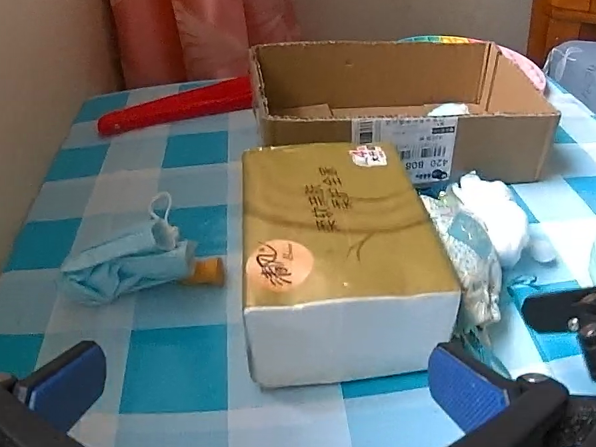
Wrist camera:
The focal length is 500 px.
Compare the depth of the blue mask at <148, 254> and the cardboard box at <352, 291>; which is closer to the camera?
the cardboard box
From this photo, how wide is the cardboard box at <352, 291> in centimetres?
about 9.4 cm
